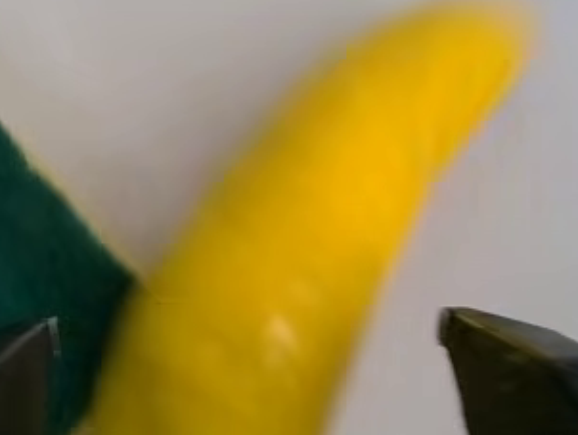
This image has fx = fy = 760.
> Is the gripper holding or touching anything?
The jaws are open on either side of a yellow, banana-shaped object, and they don't appear to be gripping it.
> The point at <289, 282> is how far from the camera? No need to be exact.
11 centimetres
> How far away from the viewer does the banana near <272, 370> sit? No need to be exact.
11 centimetres
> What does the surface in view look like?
Plain pale grey or white, with dark green at the left
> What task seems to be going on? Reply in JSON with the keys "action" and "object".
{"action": "reaching to pick up or just letting go", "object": "yellow banana-shaped object"}
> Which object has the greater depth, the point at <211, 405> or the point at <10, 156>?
the point at <10, 156>
